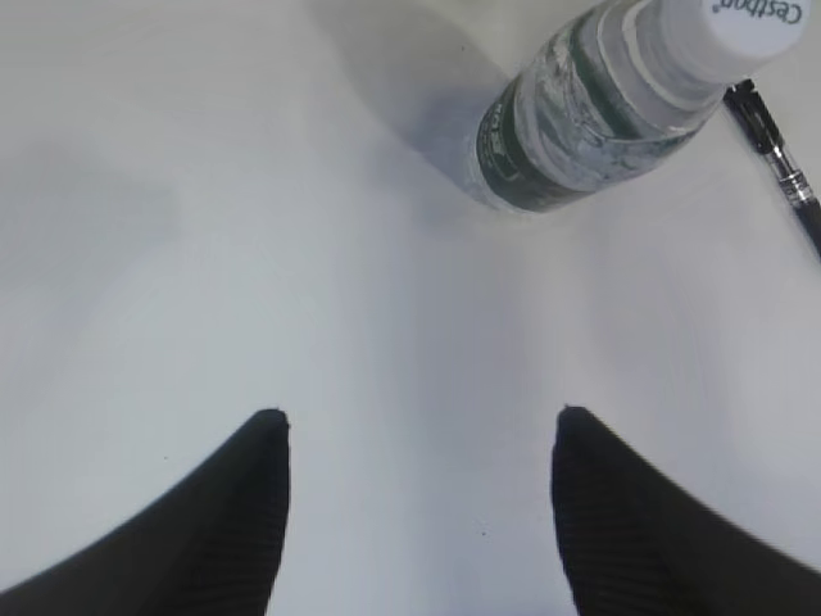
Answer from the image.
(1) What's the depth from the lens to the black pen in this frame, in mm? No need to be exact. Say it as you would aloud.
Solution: three hundred thirty-seven millimetres
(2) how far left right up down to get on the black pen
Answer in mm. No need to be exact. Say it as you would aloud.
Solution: one hundred seventy-one millimetres right and forty-five millimetres up
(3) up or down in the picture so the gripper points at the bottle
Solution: up
